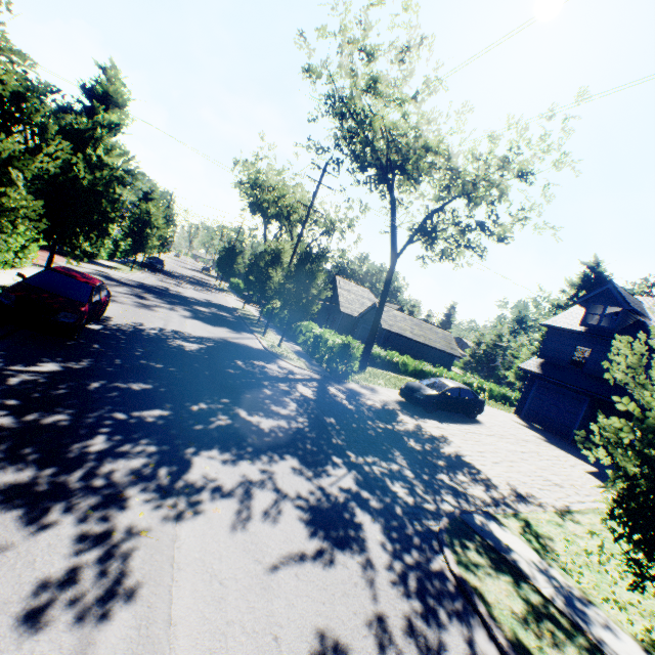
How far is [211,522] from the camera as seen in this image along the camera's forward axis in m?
4.91

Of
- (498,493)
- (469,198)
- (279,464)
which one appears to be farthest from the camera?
(469,198)

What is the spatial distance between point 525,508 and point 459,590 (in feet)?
18.3

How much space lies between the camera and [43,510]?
4.12 m

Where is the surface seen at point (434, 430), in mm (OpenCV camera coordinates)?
(4625, 4448, 14164)

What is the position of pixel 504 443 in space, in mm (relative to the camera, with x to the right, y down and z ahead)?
(8094, 5326, 15016)

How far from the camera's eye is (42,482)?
4512 mm

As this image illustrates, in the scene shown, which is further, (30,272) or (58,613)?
(30,272)

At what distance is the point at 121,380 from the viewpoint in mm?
8359

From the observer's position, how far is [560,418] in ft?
70.3

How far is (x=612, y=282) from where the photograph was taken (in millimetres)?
20766

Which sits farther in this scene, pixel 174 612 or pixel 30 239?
pixel 30 239

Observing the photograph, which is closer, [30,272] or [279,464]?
[279,464]

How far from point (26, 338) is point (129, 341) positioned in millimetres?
2976

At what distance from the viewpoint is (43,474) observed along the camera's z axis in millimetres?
4648

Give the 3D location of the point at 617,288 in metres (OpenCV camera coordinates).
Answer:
(18.30, -2.49, 20.66)

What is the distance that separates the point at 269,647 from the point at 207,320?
18877 mm

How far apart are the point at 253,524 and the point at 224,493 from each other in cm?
79

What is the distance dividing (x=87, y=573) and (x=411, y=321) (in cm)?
3453

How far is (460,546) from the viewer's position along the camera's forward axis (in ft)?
21.6

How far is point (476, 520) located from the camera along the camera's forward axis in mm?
7902

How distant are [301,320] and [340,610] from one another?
15763mm

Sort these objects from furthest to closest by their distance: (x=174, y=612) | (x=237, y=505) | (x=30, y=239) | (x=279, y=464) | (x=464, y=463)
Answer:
(x=30, y=239) > (x=464, y=463) > (x=279, y=464) > (x=237, y=505) > (x=174, y=612)
